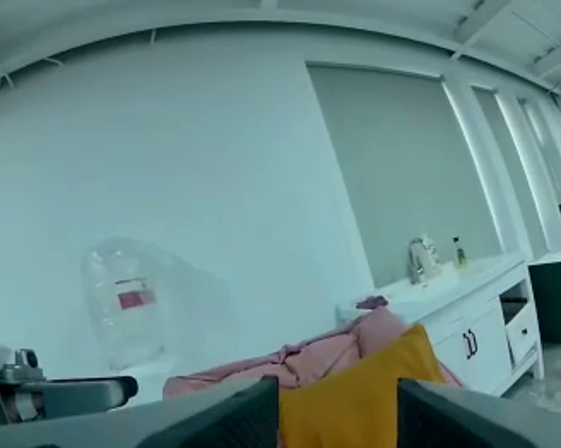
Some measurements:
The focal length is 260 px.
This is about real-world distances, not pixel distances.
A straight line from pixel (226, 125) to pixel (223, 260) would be 75.3cm long.
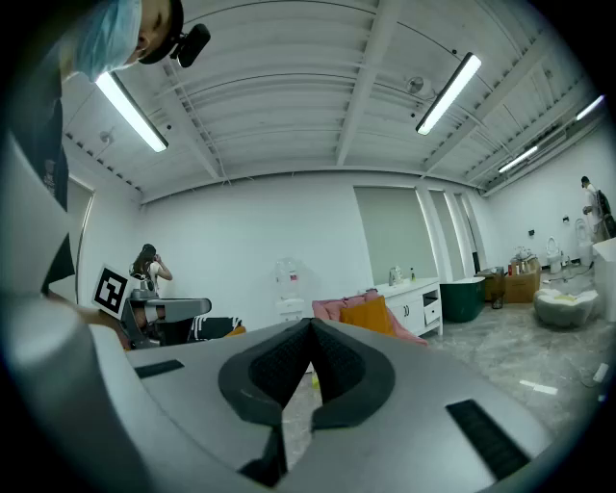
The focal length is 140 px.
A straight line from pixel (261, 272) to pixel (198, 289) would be 98.2cm long.
